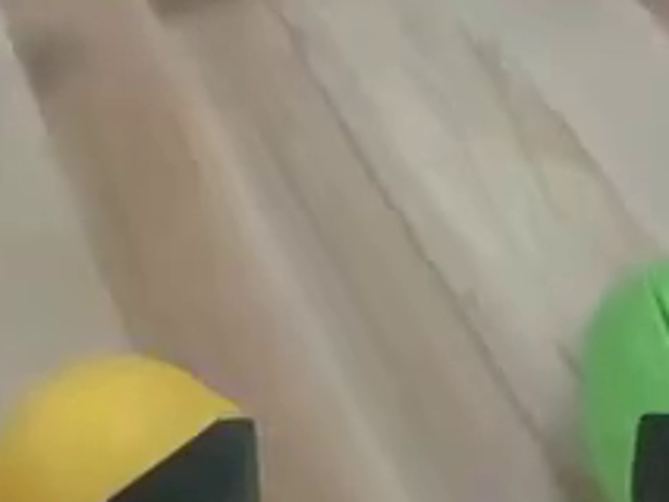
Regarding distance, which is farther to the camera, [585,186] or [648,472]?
[585,186]

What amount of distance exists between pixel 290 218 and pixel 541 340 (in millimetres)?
73

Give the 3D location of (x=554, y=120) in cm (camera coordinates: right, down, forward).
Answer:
(6.1, -3.6, 28.3)

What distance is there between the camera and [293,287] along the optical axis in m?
0.258

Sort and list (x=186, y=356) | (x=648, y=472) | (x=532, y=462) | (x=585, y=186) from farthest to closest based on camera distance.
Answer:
(x=585, y=186) > (x=186, y=356) > (x=532, y=462) > (x=648, y=472)

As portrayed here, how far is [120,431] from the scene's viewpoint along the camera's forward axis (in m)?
0.197

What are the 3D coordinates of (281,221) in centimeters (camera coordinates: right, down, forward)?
(-1.4, -0.8, 27.0)

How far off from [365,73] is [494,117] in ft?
0.131

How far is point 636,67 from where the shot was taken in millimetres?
293

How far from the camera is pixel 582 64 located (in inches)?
11.57

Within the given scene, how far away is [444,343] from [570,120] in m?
0.079

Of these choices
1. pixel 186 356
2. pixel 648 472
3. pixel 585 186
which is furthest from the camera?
pixel 585 186

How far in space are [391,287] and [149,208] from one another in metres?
0.069

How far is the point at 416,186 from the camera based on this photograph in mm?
273

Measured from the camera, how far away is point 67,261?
0.266 m

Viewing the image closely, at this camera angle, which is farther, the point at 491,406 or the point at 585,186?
the point at 585,186

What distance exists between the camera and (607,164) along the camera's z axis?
274mm

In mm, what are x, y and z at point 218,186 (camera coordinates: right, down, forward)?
(-31, -17, 277)

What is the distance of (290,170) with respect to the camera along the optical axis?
27.9 cm

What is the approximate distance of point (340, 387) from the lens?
242mm

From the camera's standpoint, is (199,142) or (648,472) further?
(199,142)

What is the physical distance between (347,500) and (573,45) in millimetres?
152

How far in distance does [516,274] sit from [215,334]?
7.7 centimetres
